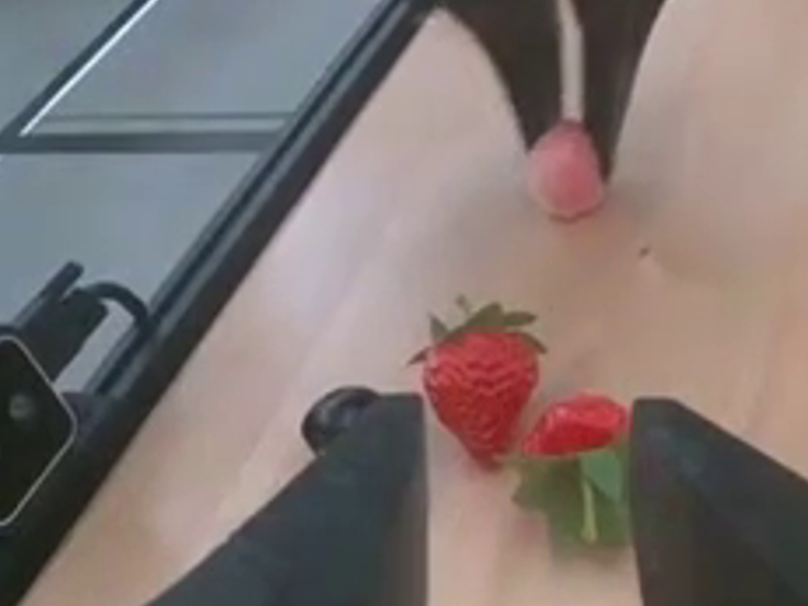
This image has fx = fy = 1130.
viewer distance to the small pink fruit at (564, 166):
0.37 metres.
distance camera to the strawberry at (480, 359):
0.30 metres.
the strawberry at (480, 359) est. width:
0.03 metres.
